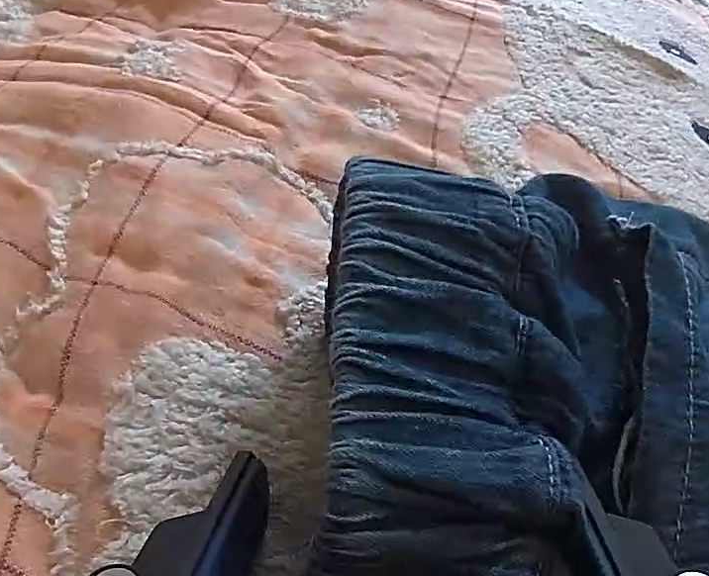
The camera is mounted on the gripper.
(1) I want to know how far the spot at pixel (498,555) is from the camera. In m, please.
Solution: 0.089
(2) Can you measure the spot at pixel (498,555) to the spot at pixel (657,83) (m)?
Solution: 0.319
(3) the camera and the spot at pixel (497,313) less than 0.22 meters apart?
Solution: Yes
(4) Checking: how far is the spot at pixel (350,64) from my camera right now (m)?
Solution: 0.246
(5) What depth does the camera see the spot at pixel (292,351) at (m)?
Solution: 0.148
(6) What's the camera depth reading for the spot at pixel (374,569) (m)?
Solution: 0.089
